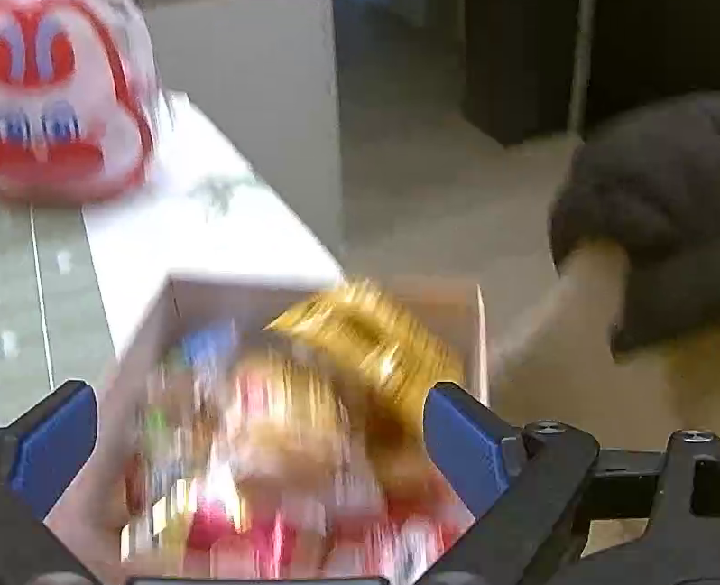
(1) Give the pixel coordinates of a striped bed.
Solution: I can't find the striped bed in this picture.
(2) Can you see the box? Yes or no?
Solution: Yes.
